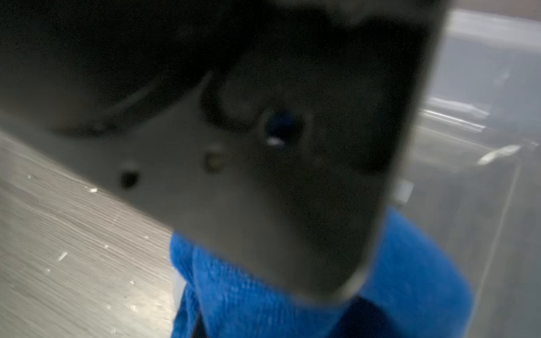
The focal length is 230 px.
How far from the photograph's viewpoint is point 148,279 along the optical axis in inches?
6.76

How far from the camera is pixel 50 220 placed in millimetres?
184

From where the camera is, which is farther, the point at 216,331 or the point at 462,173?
the point at 462,173

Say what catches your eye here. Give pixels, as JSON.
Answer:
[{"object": "blue cloth", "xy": [280, 302]}]

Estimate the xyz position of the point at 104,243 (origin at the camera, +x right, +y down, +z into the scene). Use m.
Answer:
(-0.140, 0.058, 0.178)

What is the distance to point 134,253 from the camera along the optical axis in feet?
0.57

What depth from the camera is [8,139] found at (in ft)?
0.65

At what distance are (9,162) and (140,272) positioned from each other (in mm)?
176

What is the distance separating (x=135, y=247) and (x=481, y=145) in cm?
26.0

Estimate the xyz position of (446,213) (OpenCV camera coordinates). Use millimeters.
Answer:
(113, 27, 167)

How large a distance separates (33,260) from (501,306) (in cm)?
34.6

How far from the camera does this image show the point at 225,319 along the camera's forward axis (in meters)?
0.06

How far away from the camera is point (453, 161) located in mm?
171

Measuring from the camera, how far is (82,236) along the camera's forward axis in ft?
0.59

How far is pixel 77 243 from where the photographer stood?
0.18m

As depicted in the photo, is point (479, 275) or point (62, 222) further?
point (62, 222)

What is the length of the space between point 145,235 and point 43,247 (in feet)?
0.33
